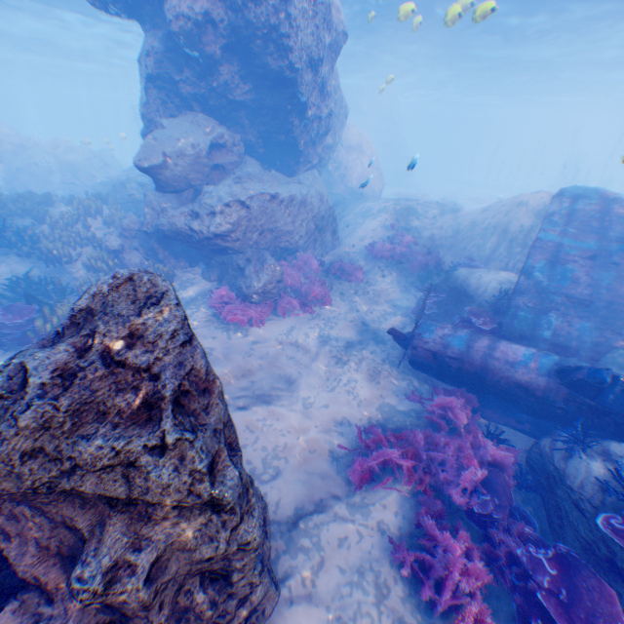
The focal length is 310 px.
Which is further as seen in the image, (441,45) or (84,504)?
(441,45)

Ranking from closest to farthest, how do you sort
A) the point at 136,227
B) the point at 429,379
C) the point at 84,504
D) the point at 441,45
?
the point at 84,504 < the point at 429,379 < the point at 136,227 < the point at 441,45

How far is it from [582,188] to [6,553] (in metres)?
13.9

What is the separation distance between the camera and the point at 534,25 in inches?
842

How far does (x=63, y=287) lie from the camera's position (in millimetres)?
10016

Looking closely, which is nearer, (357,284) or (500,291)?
(500,291)

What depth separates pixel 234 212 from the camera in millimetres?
9828

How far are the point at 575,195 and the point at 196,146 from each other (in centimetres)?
1198

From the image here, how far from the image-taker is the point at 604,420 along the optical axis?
5824 mm

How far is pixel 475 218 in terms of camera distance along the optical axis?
13.9 meters

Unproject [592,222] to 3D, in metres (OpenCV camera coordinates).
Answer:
(7.91, -2.52, 8.80)

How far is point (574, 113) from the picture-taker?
2352 inches

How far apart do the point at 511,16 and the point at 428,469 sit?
28278mm

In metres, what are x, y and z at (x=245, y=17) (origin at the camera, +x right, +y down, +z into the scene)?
(-1.98, -8.74, 9.24)

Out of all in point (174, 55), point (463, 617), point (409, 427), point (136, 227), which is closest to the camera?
point (463, 617)

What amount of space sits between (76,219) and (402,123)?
47.5 m

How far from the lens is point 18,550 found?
2.52 meters

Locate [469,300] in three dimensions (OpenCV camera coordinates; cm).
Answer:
(530, -38, 1049)

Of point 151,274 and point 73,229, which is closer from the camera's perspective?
point 151,274

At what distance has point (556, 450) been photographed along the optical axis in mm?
5797

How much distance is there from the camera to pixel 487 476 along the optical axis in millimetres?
5660

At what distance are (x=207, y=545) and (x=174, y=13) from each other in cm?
1253

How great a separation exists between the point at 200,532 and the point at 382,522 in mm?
3818
